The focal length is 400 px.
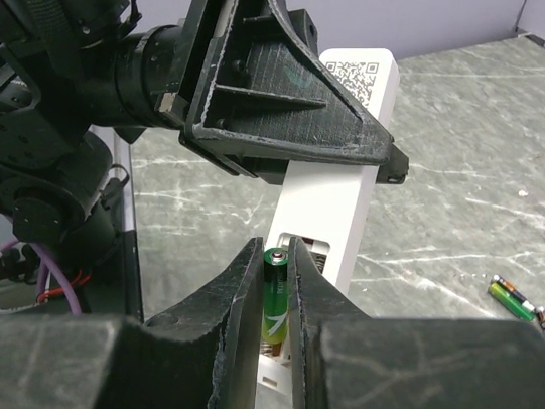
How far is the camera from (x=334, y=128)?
0.525 ft

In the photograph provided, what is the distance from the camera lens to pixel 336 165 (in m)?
0.16

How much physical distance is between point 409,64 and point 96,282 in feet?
1.86

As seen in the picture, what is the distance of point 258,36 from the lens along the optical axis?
0.19 m

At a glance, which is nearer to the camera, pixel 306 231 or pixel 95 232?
pixel 306 231

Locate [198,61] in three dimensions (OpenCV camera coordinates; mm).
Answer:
(-35, -67, 188)

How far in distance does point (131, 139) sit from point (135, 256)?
16.8 centimetres

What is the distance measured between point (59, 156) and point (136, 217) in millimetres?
187

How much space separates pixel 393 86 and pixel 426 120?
0.42m

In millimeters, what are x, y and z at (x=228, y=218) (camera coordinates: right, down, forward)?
(-49, 15, 447)

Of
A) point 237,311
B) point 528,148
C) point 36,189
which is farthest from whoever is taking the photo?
point 528,148

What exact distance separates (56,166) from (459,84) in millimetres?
568

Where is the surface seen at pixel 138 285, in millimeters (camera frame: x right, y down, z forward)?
(-130, 79, 393)

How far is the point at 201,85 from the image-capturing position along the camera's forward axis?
176 millimetres

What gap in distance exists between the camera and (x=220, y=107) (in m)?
0.18

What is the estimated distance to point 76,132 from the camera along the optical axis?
267 mm

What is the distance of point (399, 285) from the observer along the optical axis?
1.237 ft

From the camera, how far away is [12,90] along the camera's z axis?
0.829 ft

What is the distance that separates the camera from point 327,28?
62.5 centimetres

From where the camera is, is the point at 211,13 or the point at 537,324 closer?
the point at 211,13

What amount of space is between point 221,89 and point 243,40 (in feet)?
0.10

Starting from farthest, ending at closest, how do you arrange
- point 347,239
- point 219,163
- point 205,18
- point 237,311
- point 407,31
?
point 407,31 → point 219,163 → point 205,18 → point 347,239 → point 237,311

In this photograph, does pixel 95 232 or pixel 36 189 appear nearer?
pixel 36 189
